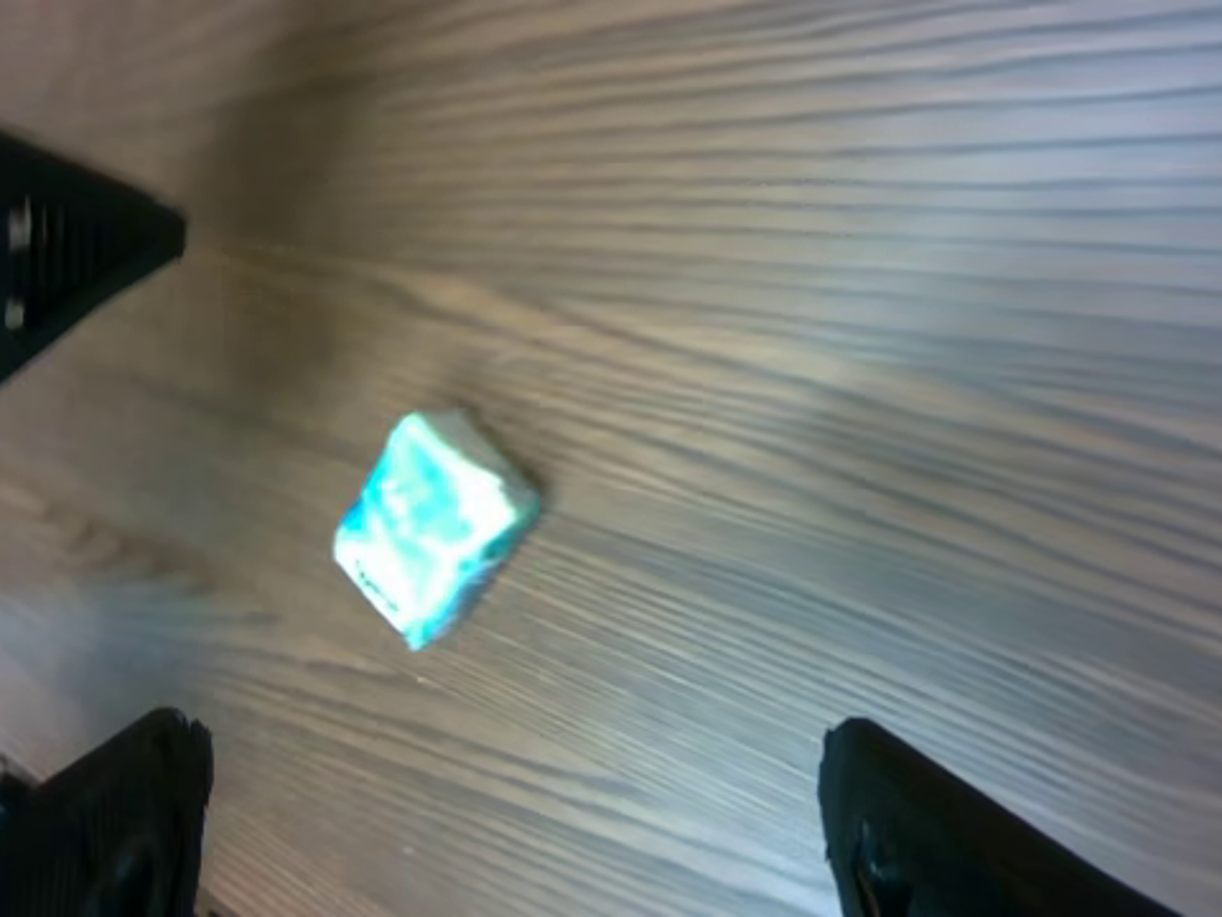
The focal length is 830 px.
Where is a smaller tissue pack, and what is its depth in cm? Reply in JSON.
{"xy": [441, 518], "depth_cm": 28.1}
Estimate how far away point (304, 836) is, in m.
0.39
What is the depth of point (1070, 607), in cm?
21.5
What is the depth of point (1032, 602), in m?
0.22
